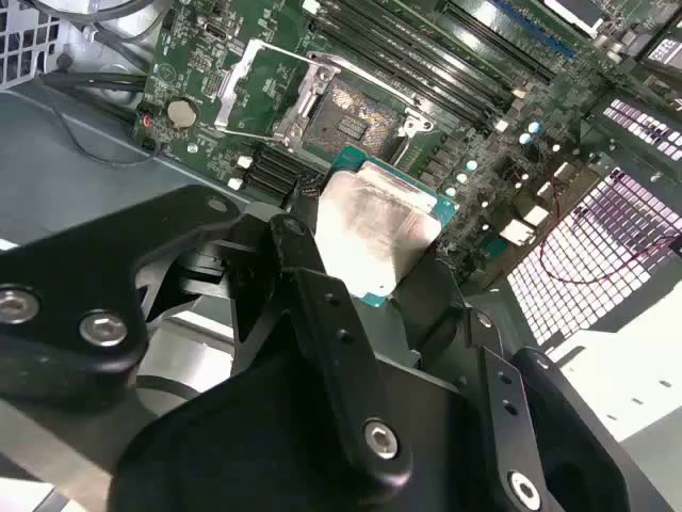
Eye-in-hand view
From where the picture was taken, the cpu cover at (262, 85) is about 0.295 m away.
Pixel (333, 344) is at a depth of 0.075 m.
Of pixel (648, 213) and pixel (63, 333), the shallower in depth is pixel (63, 333).
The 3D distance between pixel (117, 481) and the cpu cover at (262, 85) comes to 0.285 m.
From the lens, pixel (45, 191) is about 0.241 m away.
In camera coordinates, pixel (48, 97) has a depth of 0.299 m.
